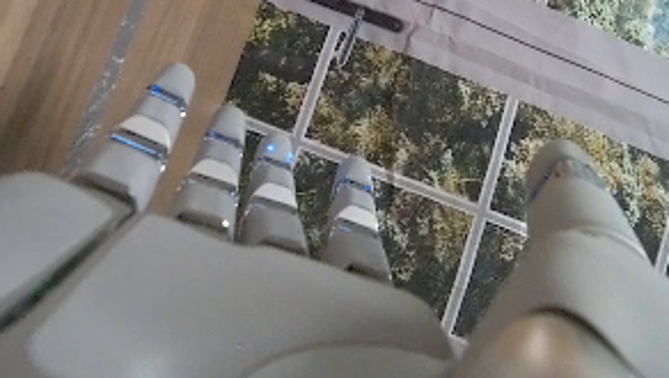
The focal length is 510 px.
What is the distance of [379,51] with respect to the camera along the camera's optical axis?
0.52m

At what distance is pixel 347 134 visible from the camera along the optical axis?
0.52 metres

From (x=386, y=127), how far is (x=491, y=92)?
0.12m

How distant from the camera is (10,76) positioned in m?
0.18

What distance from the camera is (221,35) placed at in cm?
40.9

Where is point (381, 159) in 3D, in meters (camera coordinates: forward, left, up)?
(0.517, -0.049, 0.030)

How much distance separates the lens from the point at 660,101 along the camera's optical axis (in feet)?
1.73

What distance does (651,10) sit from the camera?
1.733 feet

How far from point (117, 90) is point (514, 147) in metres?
0.39

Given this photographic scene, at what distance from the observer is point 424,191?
51.7 cm

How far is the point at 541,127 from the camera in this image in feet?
1.71

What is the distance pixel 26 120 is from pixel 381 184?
1.178 ft

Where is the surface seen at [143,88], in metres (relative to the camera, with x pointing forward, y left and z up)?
(0.294, 0.109, 0.055)

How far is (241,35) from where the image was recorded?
479 mm

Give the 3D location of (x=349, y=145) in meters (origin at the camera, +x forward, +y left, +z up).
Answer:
(0.516, -0.017, 0.043)

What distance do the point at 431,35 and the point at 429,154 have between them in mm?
116
